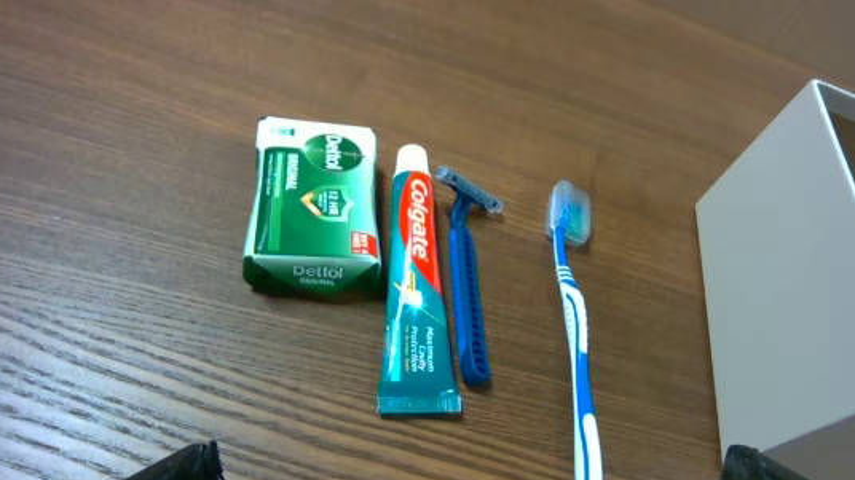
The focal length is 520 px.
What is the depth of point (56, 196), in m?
0.222
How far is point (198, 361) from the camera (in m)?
0.200
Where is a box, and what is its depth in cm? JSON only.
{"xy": [839, 212], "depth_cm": 21.6}
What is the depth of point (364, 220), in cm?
22.8
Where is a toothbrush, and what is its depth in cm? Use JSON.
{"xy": [570, 200], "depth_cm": 29.8}
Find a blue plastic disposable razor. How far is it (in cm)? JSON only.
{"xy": [474, 358], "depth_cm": 22.9}
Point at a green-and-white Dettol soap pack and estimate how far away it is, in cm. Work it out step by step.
Position in the image: (310, 254)
Edge pixels: (254, 203), (375, 212)
Size in pixels = sqrt((375 - 254)^2 + (212 - 203)^2) = 121 px
Physical size ≈ 5.1 cm
Depth = focal length * physical size / size in pixels = 520 * 5.1 / 121 = 21.9 cm
